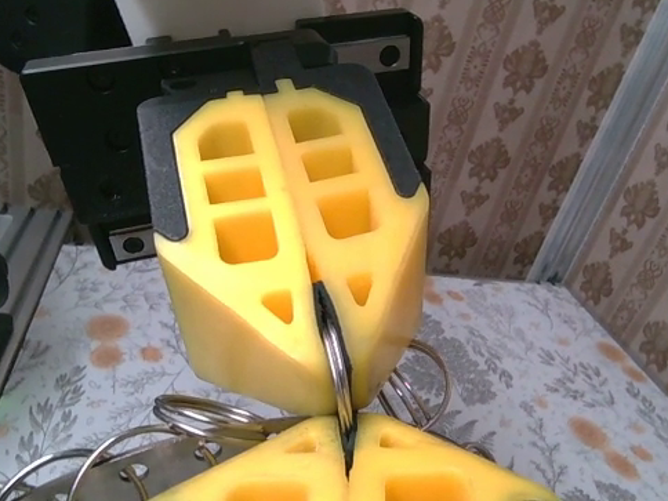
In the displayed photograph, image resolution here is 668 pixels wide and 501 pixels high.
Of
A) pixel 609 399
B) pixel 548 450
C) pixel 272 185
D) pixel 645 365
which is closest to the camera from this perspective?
pixel 272 185

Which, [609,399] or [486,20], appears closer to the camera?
[609,399]

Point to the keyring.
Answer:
(336, 356)

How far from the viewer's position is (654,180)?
0.738 metres

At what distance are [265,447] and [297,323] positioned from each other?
1.9 cm

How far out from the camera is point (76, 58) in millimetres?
122

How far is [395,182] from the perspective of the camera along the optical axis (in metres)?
0.102

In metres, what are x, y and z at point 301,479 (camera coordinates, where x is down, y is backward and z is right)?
(0.030, -0.072, -0.004)

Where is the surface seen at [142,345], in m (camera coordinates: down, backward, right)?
(0.091, -0.517, -0.182)

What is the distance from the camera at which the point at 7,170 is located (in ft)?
2.115

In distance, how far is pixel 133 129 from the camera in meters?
0.131

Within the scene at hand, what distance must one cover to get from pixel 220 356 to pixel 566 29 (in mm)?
750

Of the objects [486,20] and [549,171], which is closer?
[486,20]

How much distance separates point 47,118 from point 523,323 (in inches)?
26.69

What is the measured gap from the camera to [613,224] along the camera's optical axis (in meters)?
0.802

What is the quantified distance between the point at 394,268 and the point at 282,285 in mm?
19

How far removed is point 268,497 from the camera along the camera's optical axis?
7.3 centimetres

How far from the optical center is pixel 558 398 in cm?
59.5
